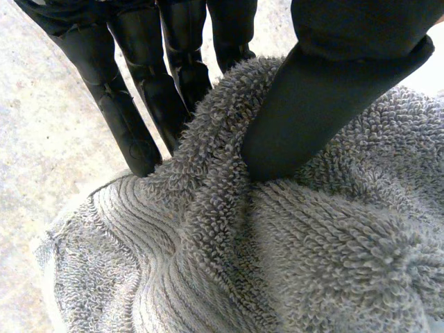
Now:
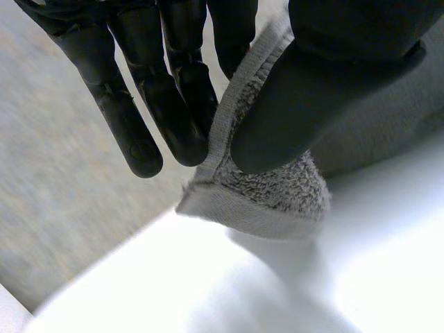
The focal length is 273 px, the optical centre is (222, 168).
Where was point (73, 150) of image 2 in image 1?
[1, 238]
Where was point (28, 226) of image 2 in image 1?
out of view
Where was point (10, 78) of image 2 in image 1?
out of view
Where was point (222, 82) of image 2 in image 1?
hidden
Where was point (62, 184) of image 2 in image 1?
out of view
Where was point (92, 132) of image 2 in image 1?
[21, 217]
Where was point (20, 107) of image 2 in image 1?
out of view
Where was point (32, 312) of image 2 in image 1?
out of view
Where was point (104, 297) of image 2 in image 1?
out of view
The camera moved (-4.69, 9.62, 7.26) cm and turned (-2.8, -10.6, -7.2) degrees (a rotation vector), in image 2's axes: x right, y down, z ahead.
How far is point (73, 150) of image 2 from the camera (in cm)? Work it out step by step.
Same point in image 1: (1, 238)
Lens distortion: small
With the camera's turn undone = (1, 238) rotated by (2.8, 10.6, 7.2) degrees = (71, 195)
Shift in y = 195 − 150 = 45 px
Pixels from centre = 195 − 168 = 27 px
Depth = (focal length × move down − pixels from centre × move ahead) ÷ shift = (273 × 9.62 − 27 × 7.26) ÷ 45 = (2626.26 − 196.02) ÷ 45 = 2430.24 ÷ 45 = 54.0 cm
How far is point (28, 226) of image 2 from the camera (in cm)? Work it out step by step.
Same point in image 1: out of view, so can't triangulate
Estimated depth ≈ 51.8 cm
